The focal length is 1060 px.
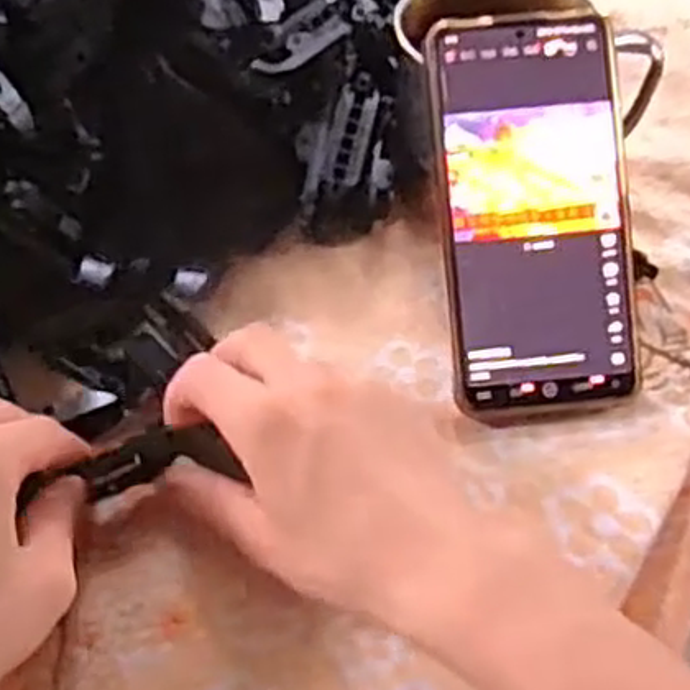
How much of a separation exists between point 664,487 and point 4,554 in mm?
259

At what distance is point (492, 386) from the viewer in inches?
17.60

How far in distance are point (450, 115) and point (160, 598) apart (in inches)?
8.98

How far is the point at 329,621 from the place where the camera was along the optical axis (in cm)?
39.2

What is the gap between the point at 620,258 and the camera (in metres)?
0.453

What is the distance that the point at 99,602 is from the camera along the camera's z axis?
39.4cm

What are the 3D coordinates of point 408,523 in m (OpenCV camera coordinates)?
(0.021, 0.059, 0.352)

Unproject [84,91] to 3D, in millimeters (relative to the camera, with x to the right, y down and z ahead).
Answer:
(-119, -116, 477)

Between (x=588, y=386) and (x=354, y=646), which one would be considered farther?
(x=588, y=386)

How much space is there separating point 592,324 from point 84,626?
240 millimetres

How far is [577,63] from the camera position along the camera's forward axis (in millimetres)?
451

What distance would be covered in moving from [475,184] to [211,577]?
19.3 centimetres

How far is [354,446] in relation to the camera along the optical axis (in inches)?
14.50

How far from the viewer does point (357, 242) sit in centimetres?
52.1

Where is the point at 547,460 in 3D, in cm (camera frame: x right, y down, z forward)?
(8.3, 4.8, 44.1)

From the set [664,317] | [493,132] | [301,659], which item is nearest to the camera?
[301,659]

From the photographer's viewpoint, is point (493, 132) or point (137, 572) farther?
point (493, 132)

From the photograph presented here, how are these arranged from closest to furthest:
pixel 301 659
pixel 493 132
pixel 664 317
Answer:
pixel 301 659
pixel 493 132
pixel 664 317

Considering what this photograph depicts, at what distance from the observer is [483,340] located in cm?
44.7

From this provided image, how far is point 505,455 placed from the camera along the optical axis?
0.441 m

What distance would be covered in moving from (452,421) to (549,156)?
0.117 m
